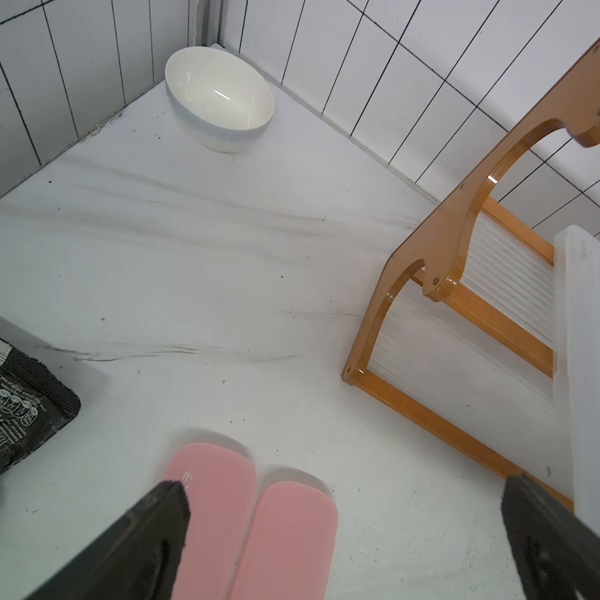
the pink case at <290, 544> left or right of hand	left
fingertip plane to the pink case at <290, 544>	111 millimeters
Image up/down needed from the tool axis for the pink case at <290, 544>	down
